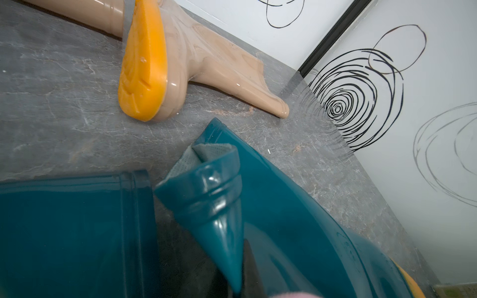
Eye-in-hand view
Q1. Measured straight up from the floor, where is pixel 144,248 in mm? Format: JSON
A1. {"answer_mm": 25}

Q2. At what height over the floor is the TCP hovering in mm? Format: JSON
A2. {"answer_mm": 60}

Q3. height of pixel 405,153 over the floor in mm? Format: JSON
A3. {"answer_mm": 79}

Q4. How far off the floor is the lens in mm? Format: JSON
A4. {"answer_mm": 151}

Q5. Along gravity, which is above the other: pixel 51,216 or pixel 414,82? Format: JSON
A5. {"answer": "pixel 414,82"}

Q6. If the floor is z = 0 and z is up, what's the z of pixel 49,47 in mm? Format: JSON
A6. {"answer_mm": 0}

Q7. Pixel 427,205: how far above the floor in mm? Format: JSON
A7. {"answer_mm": 49}

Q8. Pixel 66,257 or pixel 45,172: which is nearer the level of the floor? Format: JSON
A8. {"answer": "pixel 45,172"}

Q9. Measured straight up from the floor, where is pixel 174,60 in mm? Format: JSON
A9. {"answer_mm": 78}

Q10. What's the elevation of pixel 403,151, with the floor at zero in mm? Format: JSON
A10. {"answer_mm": 79}

